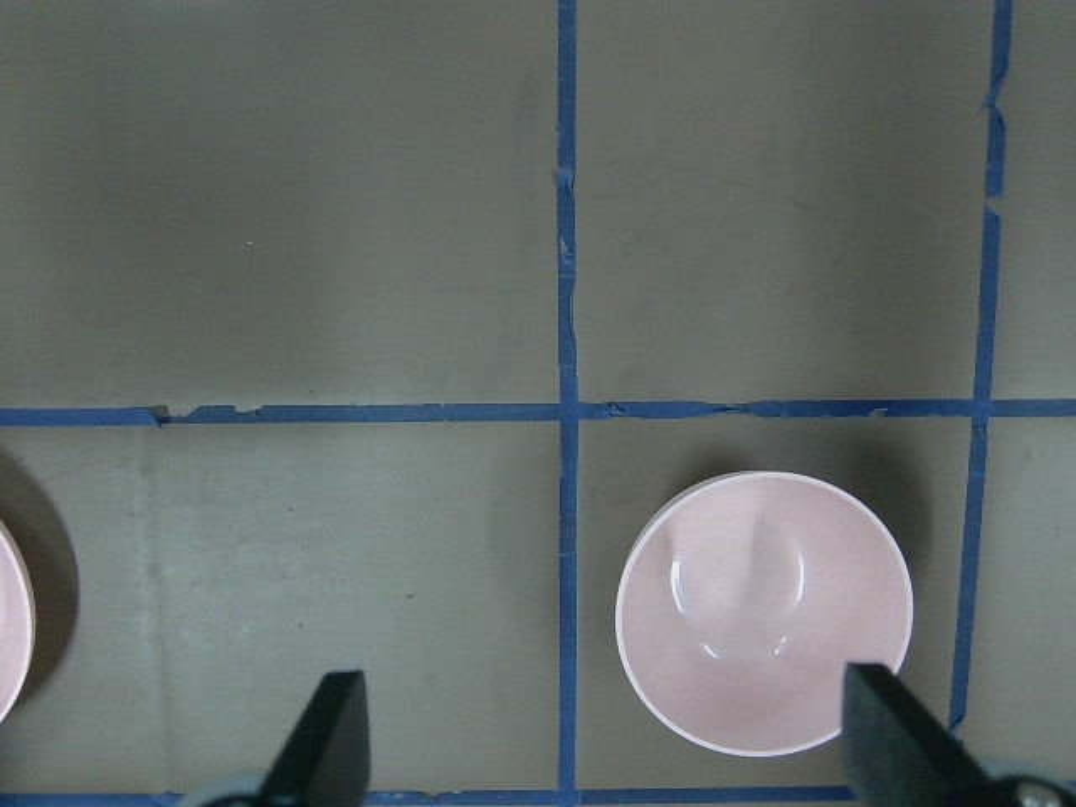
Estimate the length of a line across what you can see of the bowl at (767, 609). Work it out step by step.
Actual size ≈ 15.4 cm
Opposite edges: (659, 718), (859, 502)
Size in pixels = sqrt((859 - 659)^2 + (718 - 502)^2) = 294 px
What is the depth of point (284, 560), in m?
0.45
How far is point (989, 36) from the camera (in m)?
0.42
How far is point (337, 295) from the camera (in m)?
0.43
